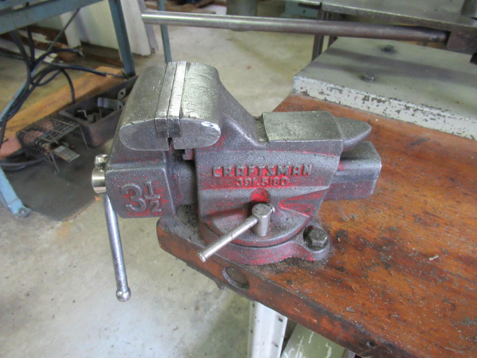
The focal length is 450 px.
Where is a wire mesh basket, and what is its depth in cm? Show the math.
Location: (51, 139)
Edges: (18, 140), (84, 138)
Span in the image = √((84 - 18)² + (140 - 138)²) = 66 px
Actual span ≈ 21.0 cm
Depth = focal length × actual span / span in the image = 450 × 21.0 / 66 = 143.2 cm
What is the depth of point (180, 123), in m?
0.541
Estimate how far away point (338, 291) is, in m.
0.629
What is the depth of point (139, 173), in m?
0.581
